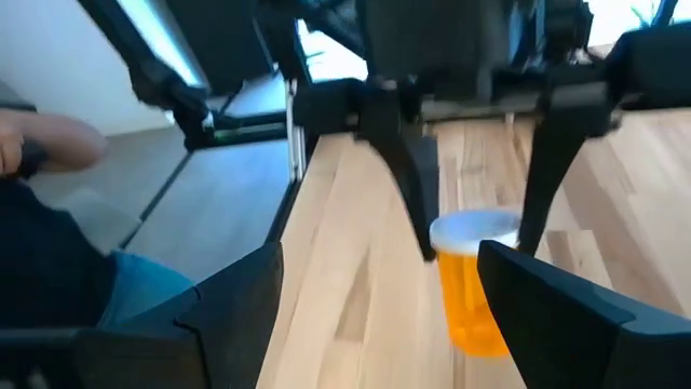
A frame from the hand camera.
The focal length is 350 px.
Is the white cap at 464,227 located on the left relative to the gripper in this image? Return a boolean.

false

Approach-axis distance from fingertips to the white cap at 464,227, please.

around 6.1 centimetres

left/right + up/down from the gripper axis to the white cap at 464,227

right by 4.5 centimetres and down by 2.0 centimetres

